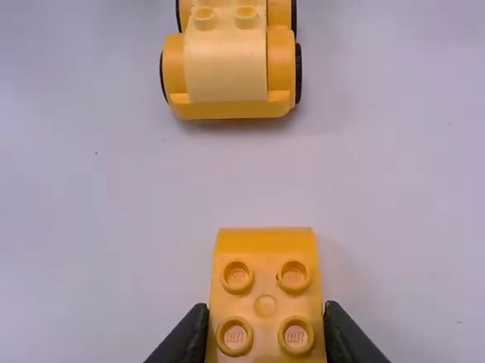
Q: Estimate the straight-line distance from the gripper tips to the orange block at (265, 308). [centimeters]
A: 1.0 cm
